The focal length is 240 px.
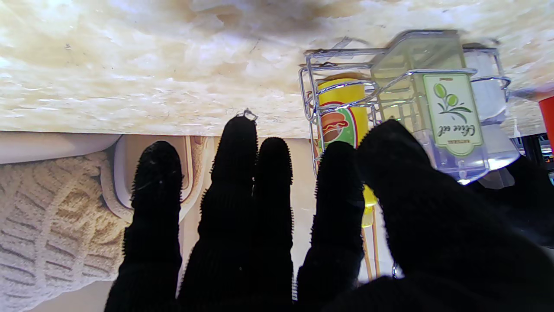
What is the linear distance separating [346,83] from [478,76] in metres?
0.094

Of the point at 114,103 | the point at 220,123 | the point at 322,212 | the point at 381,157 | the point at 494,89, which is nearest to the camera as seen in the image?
the point at 381,157

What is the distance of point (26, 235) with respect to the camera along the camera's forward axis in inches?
10.46

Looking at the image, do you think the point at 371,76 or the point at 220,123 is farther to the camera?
the point at 220,123

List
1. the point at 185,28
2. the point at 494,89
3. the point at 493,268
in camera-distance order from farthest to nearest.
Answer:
the point at 494,89 > the point at 185,28 > the point at 493,268

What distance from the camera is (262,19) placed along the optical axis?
0.140 m

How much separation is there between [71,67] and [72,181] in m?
0.199

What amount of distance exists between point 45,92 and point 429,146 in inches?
12.13

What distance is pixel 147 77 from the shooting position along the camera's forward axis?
19.7 centimetres

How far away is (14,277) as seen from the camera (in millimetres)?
250

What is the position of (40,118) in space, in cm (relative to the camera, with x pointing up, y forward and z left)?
(4.1, 26.3, 25.4)

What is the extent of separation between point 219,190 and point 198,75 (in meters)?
0.143

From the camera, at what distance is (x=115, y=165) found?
333 mm

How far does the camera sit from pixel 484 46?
0.620 feet

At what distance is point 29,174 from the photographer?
0.947ft

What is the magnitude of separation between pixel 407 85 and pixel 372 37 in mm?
41

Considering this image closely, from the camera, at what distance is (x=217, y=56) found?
175 mm

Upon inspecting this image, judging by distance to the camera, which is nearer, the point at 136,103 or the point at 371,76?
the point at 371,76

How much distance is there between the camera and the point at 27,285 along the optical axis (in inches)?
9.96

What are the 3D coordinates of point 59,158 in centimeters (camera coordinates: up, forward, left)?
(-0.5, 30.9, 27.5)

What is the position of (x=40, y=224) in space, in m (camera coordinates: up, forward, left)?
(-0.082, 0.275, 0.268)

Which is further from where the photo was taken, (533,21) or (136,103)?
(136,103)

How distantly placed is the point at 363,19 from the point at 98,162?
357mm
